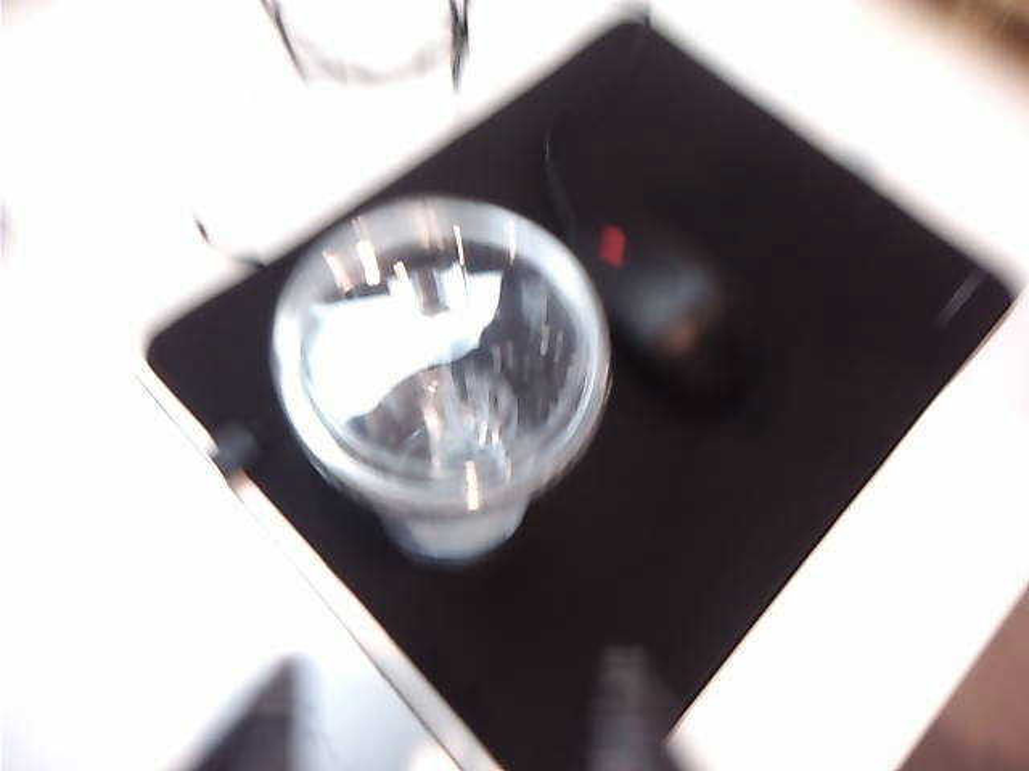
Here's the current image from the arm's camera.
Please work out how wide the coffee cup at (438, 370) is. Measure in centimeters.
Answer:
9.9 cm.
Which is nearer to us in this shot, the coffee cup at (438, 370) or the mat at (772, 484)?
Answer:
The coffee cup.
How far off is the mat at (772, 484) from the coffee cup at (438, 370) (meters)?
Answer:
0.196 m.
